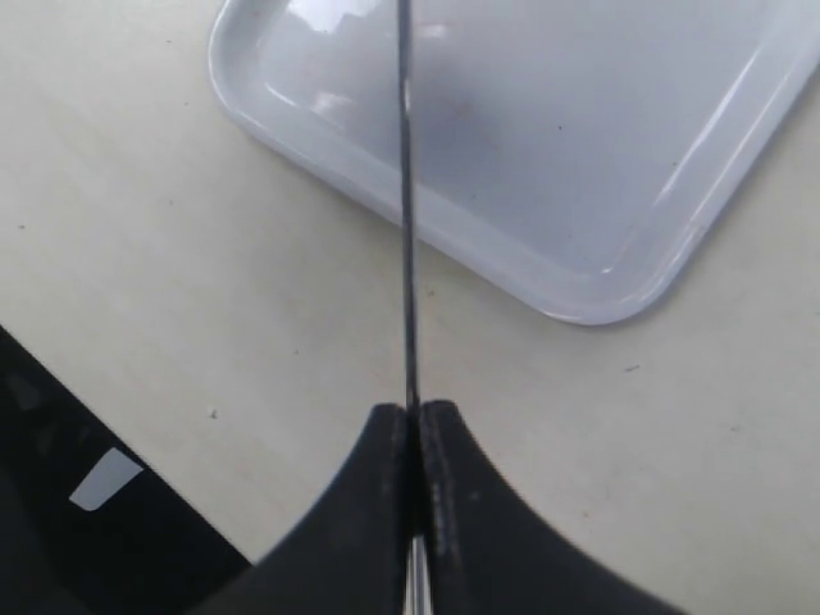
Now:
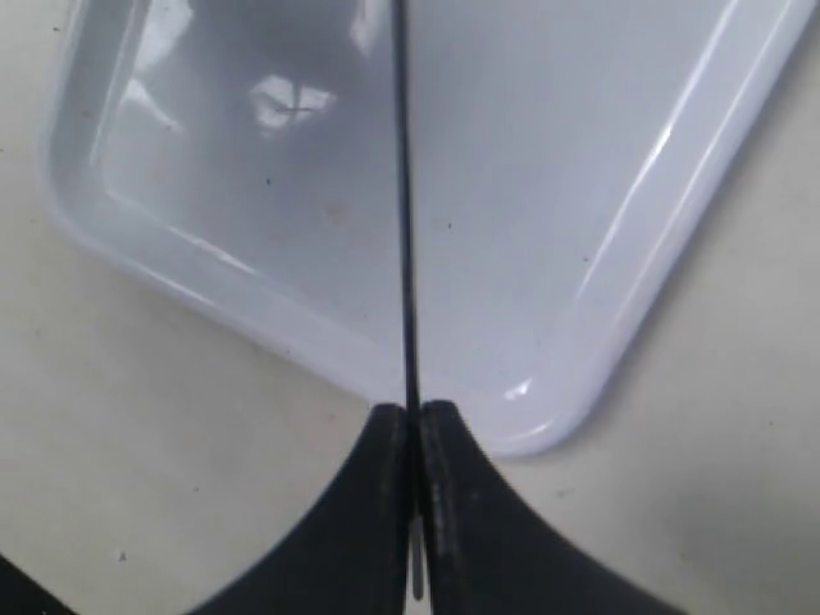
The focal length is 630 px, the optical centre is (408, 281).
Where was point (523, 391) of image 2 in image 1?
[605, 271]
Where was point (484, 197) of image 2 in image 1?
[591, 107]
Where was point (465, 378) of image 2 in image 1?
[556, 260]
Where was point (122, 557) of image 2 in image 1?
[212, 415]
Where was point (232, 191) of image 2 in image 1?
[372, 89]
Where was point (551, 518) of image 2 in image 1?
[616, 390]
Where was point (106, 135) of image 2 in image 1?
[270, 35]
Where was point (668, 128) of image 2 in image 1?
[750, 60]
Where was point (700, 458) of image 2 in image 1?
[752, 340]
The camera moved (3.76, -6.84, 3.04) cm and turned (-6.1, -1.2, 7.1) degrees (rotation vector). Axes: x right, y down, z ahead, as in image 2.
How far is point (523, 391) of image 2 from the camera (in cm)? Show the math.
Match in image 1: (605, 271)
Lens distortion: small
With the camera's turn undone = (605, 271) rotated by (6.1, 1.2, -7.1) degrees = (615, 178)
Shift in y = 178 − 391 = -213 px
Pixels from centre = 178 − 281 = -103 px
Depth = (focal length × move down − pixels from centre × move ahead) ÷ shift = (630 × (-6.84) − (-103) × 3.04) ÷ (-213) = (-4309.2 − (-313.12)) ÷ (-213) = -3996.08 ÷ (-213) = 18.8 cm
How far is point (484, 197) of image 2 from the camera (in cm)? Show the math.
Match in image 1: (591, 107)
Lens distortion: small
With the camera's turn undone = (591, 107) rotated by (6.1, 1.2, -7.1) degrees = (584, 8)
Shift in y = 8 − 197 = -189 px
Pixels from centre = 8 − 281 = -273 px
Depth = (focal length × move down − pixels from centre × move ahead) ÷ shift = (630 × (-6.84) − (-273) × 3.04) ÷ (-189) = (-4309.2 − (-829.92)) ÷ (-189) = -3479.28 ÷ (-189) = 18.4 cm
